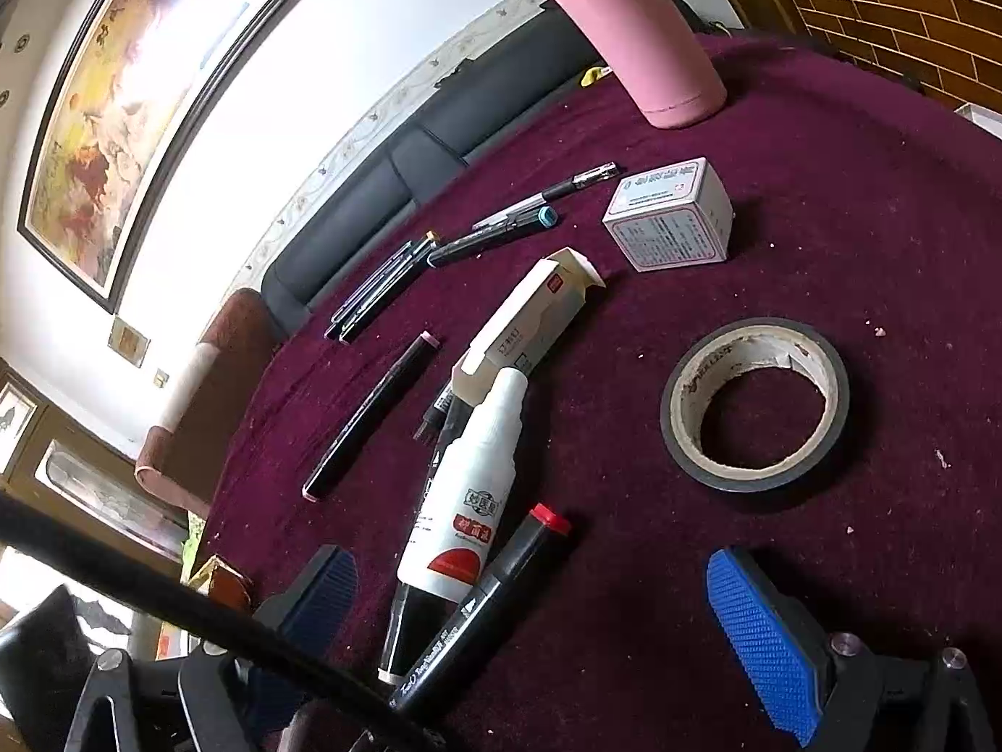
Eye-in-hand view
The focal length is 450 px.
In the picture, is moving to the small white box at (x=670, y=214) from the centre a move towards or away from the left edge? Away from.
Which vertical edge of the frame is not the closest one to the small white box at (x=670, y=214), left or right? Left.
